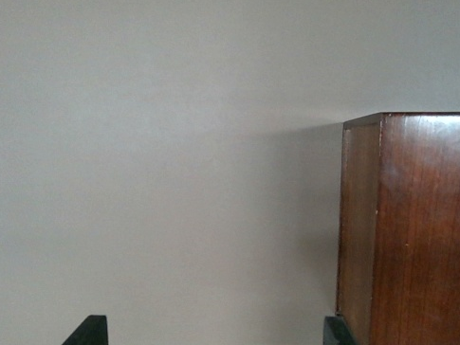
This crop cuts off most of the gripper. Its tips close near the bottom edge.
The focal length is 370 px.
The block at (438, 288) is positioned to the gripper's right.
Ignoring sideways offset, the block at (438, 288) is ahead of the fingertips along the gripper's pointing direction by 26.0cm.
